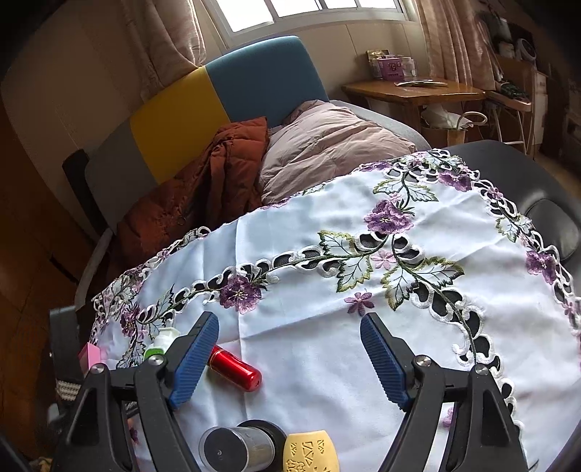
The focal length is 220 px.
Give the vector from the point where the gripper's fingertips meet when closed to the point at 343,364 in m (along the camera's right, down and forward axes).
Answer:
(0.048, 0.064, 0.052)

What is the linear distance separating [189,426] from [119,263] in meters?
0.771

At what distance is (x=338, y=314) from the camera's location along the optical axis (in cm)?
21.5

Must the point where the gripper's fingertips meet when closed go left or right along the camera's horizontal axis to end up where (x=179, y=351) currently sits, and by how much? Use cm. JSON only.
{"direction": "left", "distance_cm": 4.7}

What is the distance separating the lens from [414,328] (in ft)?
0.581

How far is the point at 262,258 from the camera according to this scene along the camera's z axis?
0.298m

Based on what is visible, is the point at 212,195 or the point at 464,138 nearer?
the point at 212,195

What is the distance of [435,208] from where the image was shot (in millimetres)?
251

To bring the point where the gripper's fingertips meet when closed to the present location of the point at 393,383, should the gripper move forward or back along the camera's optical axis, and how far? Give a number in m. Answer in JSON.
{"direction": "back", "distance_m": 0.060}

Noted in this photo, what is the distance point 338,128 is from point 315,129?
5.8 cm

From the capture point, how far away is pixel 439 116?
1.996 ft

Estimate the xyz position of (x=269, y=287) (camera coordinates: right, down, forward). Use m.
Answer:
(-0.023, 0.040, 0.265)

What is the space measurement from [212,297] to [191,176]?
1.525ft

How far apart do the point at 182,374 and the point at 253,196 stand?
0.506 meters

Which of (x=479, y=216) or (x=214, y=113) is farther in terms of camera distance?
(x=214, y=113)

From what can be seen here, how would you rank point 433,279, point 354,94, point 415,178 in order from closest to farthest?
point 433,279 < point 415,178 < point 354,94

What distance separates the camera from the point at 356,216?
0.290 metres

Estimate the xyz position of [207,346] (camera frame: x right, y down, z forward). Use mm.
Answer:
(-40, 45, 99)

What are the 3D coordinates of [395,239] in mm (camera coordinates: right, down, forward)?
(127, -17, 245)

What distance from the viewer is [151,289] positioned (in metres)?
0.342

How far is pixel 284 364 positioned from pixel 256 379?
1.25 inches

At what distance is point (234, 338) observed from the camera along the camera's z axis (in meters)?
0.234

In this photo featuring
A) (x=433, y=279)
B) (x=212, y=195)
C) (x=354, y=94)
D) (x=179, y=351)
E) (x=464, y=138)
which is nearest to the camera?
(x=179, y=351)

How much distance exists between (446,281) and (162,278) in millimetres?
421

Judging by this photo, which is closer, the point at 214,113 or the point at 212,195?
the point at 212,195

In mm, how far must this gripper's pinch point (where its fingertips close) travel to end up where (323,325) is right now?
96

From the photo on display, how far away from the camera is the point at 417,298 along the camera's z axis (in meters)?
0.194
